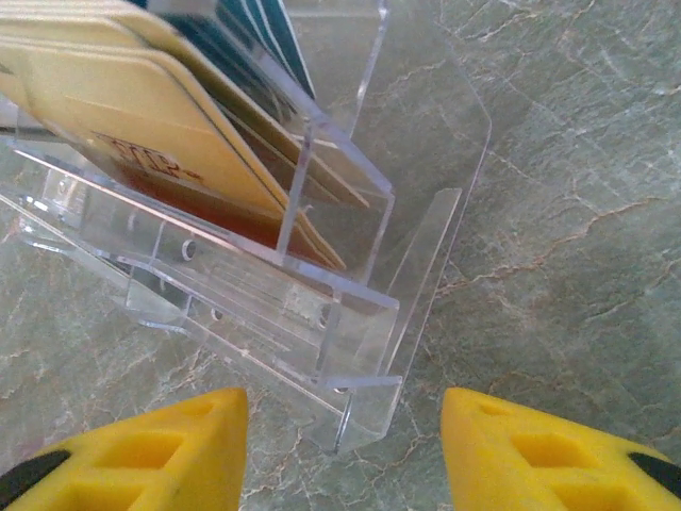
How far does the camera sit from the spot at (264, 333)? Use mm. 150
Does the camera see the spot at (483, 397) from a shorter distance than the spot at (441, 489)? Yep.
What's the distance to the spot at (110, 116) from the camera position? Use mm. 77
If you stretched a string from the spot at (110, 116) straight to the spot at (441, 489), how long would it be? Use mm. 126
